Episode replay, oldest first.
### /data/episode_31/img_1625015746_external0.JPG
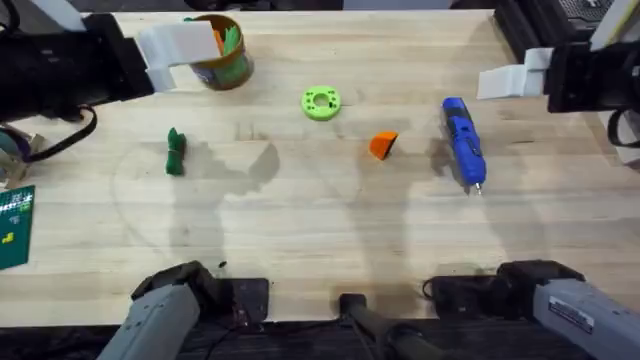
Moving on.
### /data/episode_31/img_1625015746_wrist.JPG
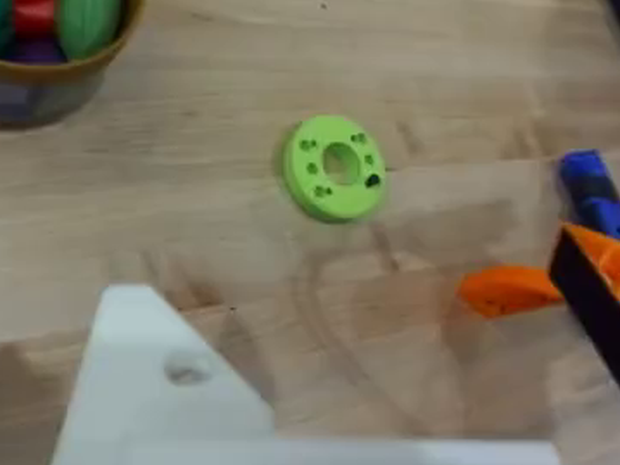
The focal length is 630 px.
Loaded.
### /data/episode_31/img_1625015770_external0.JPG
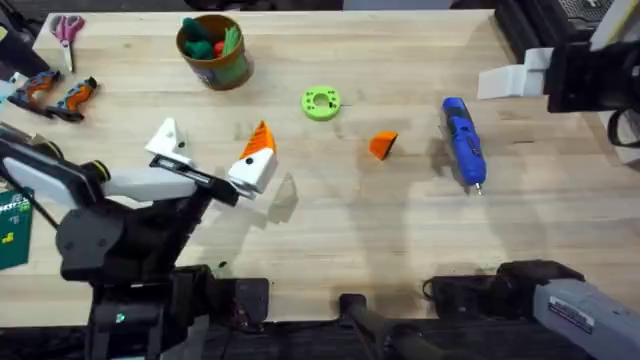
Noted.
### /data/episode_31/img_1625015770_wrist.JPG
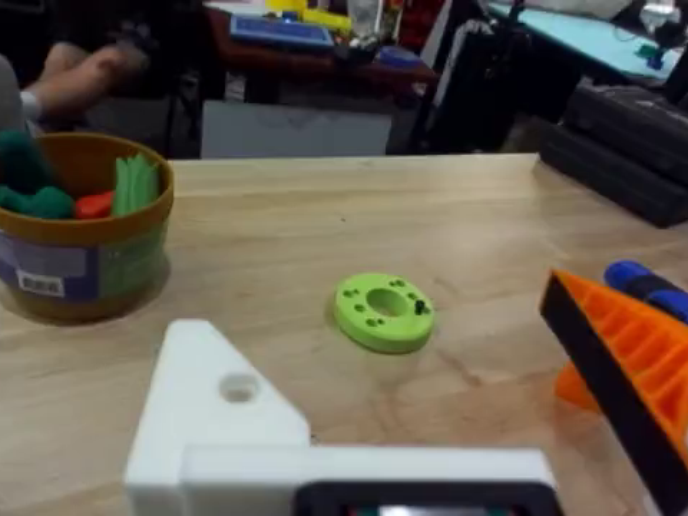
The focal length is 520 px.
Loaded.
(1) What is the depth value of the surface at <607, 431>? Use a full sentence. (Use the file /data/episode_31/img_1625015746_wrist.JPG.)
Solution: The z-distance from the camera to the surface at <607, 431> is 0.604 metres.
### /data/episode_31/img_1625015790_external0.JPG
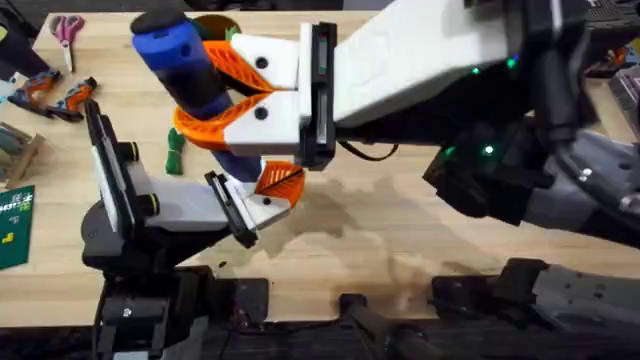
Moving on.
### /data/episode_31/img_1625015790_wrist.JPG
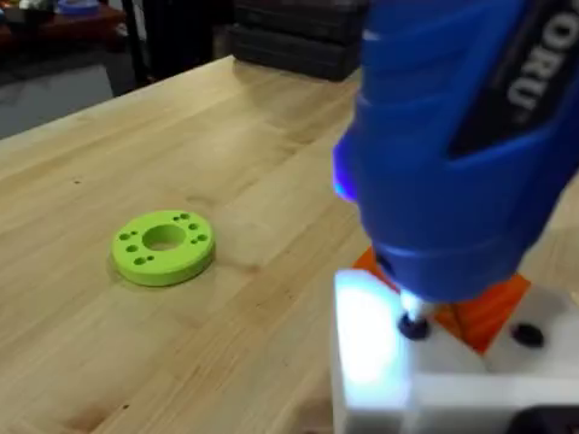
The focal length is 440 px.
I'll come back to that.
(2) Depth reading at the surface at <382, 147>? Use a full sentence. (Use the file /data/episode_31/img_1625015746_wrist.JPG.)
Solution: In camera coordinates, the surface at <382, 147> has a depth of 0.559 metres.
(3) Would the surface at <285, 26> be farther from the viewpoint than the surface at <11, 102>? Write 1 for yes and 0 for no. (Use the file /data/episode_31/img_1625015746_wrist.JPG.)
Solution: 1
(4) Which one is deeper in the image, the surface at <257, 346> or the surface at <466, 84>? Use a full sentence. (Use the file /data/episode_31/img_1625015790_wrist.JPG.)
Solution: Between the surface at <466, 84> and the surface at <257, 346>, the greater distance from the camera belongs to the surface at <257, 346>.
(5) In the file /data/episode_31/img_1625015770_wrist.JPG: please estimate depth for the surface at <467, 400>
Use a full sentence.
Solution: From the lens, the surface at <467, 400> is about 0.415 metres away.
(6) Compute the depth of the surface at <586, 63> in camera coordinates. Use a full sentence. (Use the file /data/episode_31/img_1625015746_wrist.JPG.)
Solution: The distance between the lens and the surface at <586, 63> is 0.760 metres.
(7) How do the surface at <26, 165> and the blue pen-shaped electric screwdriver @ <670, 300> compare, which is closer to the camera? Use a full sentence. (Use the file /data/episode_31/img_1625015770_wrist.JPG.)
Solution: Looking at the surface at <26, 165> and the blue pen-shaped electric screwdriver @ <670, 300>, what sits nearer the lens is the surface at <26, 165>.
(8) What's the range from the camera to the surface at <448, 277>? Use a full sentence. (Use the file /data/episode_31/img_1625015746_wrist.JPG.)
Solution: The surface at <448, 277> appears at a camera distance of 0.556 metres.
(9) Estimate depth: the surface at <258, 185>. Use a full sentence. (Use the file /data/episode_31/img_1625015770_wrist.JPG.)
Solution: The z-distance from the camera to the surface at <258, 185> is 0.628 metres.
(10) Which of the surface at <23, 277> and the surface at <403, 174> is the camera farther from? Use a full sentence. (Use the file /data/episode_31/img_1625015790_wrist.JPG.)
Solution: Checking the surface at <23, 277> against the surface at <403, 174>, the farther from the camera turns out to be the surface at <23, 277>.
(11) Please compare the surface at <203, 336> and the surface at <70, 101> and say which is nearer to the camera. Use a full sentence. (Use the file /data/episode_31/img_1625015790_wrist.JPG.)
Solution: Out of the surface at <203, 336> and the surface at <70, 101>, closest to the camera is the surface at <203, 336>.
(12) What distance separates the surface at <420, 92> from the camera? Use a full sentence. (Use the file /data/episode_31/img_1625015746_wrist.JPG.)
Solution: Looking through the camera, the surface at <420, 92> is about 0.604 metres away.
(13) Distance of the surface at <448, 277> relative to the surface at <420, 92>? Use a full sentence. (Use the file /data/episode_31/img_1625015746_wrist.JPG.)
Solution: As the crow flies, the surface at <420, 92> to the surface at <448, 277> is 0.179 metres.
